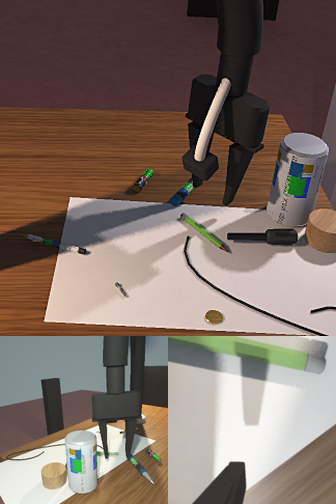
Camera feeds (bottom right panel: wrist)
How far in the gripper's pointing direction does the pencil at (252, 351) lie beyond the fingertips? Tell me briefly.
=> Along the tool axis, the pencil at (252, 351) sits beyond the tool tip by 16 mm.
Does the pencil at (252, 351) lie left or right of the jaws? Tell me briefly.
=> Relative to my fingers, the pencil at (252, 351) is on my left.
